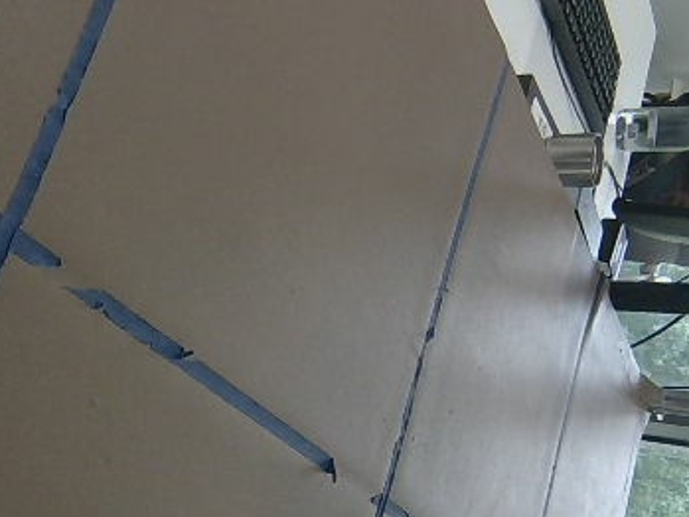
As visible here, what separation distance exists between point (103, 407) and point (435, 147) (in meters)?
0.381

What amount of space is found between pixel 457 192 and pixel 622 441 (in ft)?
2.383

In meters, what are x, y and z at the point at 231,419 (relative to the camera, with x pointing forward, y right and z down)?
(0.495, -0.061, 0.088)

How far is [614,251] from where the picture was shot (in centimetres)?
119.6

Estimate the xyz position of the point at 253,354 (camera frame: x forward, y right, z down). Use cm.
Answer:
(51.2, -5.1, 5.4)

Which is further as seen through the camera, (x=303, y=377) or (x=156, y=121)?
(x=303, y=377)

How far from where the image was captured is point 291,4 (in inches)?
20.75

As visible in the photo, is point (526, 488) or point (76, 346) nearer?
point (76, 346)

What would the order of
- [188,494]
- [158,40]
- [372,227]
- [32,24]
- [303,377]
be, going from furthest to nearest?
[372,227], [303,377], [188,494], [158,40], [32,24]

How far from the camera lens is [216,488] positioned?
0.485 m

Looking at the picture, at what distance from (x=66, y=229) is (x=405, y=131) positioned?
1.091ft

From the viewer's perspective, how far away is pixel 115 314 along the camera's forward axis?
0.412m

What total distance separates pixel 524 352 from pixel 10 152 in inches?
25.91

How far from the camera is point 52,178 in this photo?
0.376 m

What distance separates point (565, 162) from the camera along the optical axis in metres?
1.028

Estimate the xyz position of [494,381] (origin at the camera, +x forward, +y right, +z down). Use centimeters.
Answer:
(85.4, 13.7, 11.4)

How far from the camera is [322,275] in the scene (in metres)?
0.573

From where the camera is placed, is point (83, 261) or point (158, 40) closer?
point (83, 261)

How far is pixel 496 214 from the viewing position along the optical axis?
2.728ft

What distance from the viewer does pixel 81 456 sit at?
0.396 m

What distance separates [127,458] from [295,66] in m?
0.244

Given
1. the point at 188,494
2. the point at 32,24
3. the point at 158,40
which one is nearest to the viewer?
the point at 32,24

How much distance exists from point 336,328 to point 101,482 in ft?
0.721
